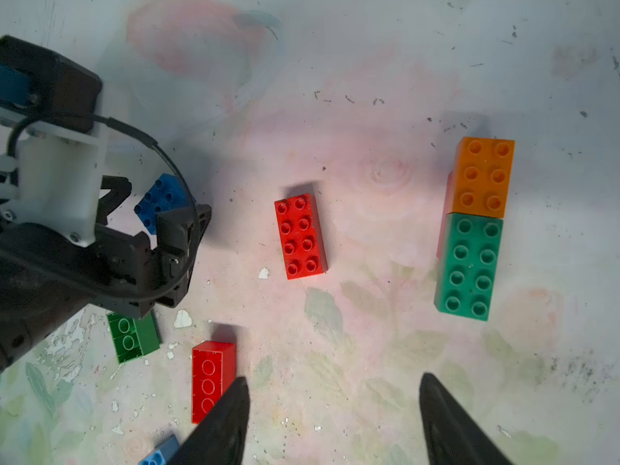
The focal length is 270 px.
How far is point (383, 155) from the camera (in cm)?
23.6
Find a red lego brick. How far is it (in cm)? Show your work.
Location: (295, 212)
Opposite edges: (280, 240), (320, 232)
Size in pixels = sqrt((320 - 280)^2 + (240 - 232)^2) = 41 px
Actual size: about 3.5 cm
Distance from the camera = focal length * actual size / size in pixels = 270 * 3.5 / 41 = 23.0 cm
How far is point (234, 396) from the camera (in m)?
0.083
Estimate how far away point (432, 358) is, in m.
0.225
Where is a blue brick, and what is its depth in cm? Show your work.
Location: (165, 198)
Opposite edges: (140, 220), (180, 185)
Size in pixels = sqrt((180 - 140)^2 + (220 - 185)^2) = 53 px
Actual size: about 5.2 cm
Distance from the camera = focal length * actual size / size in pixels = 270 * 5.2 / 53 = 26.5 cm
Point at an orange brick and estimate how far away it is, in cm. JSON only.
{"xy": [479, 179], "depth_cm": 18.3}
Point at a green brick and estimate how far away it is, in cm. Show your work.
Location: (471, 242)
Opposite edges: (461, 315), (475, 216)
Size in pixels = sqrt((475 - 461)^2 + (315 - 216)^2) = 100 px
Actual size: about 6.3 cm
Distance from the camera = focal length * actual size / size in pixels = 270 * 6.3 / 100 = 17.0 cm
